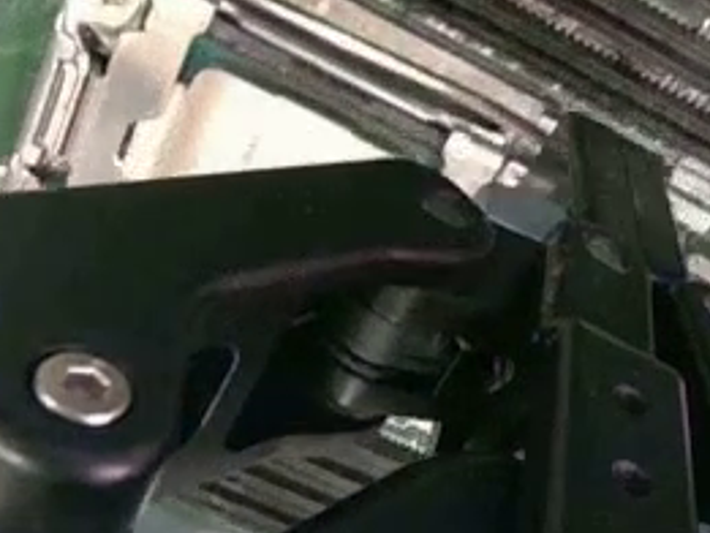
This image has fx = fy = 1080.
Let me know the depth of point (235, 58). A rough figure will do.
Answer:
Approximately 17 cm.
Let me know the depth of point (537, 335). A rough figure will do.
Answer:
Approximately 10 cm.
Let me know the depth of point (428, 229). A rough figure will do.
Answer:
Approximately 11 cm.
